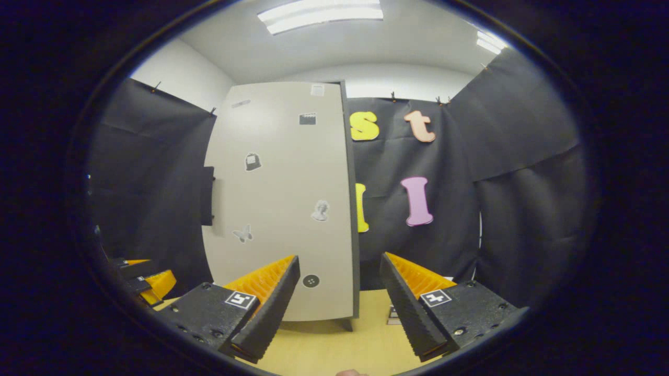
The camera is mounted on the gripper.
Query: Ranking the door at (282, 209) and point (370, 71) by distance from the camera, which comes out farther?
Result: Point (370, 71) is farther.
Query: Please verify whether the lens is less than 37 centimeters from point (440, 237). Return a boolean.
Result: False
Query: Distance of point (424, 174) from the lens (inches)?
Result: It's about 33.3 inches away.
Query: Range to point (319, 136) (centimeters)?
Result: 40.5 centimeters or so.
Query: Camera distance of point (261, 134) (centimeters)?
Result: I'd estimate 36.5 centimeters.
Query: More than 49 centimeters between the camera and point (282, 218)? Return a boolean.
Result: False
